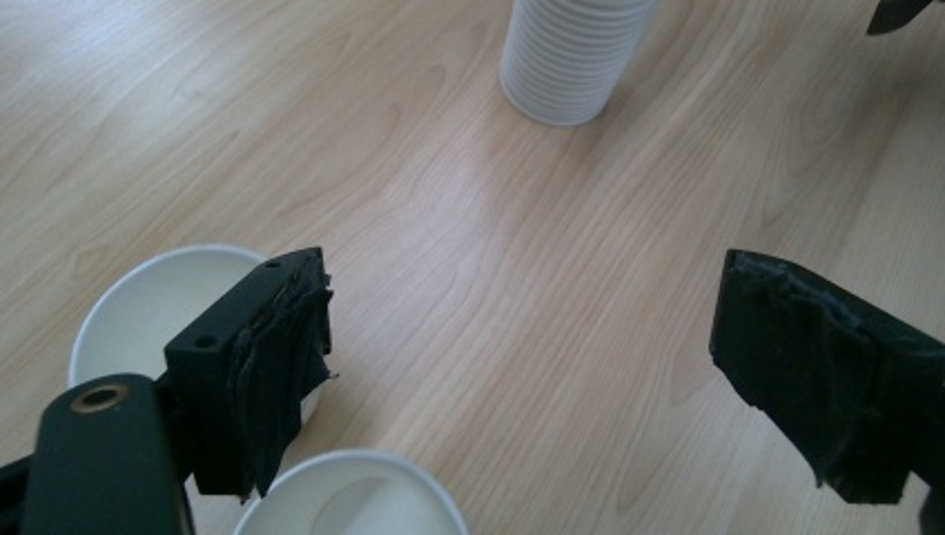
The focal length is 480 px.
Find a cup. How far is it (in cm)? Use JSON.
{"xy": [571, 39], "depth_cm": 24.0}
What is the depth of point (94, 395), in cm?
6.4
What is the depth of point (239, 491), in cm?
7.0
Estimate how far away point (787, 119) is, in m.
0.321
